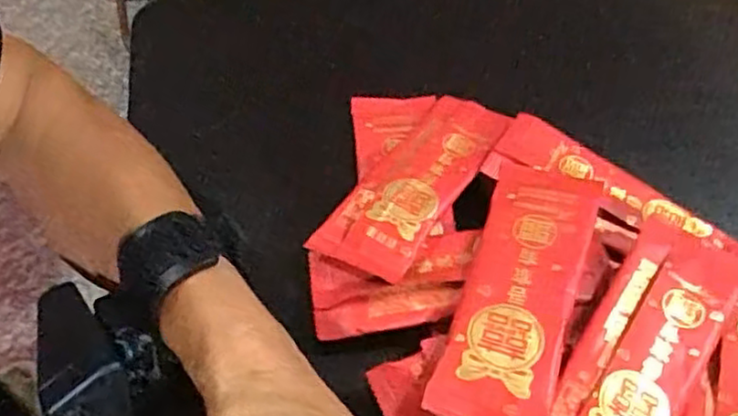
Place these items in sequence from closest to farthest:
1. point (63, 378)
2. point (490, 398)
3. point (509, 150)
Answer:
point (63, 378) < point (490, 398) < point (509, 150)

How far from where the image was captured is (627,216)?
35.0cm

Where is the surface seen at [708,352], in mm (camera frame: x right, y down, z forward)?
(141, 60, 297)

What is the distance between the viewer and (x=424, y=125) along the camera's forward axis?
1.284 feet

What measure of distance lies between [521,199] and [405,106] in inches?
3.82

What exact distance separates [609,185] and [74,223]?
0.259 m

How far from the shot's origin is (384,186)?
346 mm

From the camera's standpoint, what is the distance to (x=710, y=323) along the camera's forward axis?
0.984ft

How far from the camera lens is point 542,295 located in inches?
11.96

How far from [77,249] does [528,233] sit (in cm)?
20.5

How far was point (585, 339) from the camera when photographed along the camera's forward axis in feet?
0.976

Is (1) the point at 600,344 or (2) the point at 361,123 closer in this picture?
(1) the point at 600,344

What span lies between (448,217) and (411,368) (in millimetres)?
87

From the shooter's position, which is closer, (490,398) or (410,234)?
(490,398)

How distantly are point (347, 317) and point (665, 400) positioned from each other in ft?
0.439

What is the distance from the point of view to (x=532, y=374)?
0.282 m

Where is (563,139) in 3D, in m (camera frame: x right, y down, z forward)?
(0.101, -0.036, 0.369)

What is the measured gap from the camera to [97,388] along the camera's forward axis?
0.245m

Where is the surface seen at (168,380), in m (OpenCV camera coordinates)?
(-0.083, 0.072, 0.286)

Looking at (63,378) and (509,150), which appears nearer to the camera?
(63,378)

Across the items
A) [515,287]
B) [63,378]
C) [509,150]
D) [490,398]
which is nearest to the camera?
[63,378]

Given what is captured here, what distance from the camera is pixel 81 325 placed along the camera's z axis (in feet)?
0.874

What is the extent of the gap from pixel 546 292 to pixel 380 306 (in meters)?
0.073
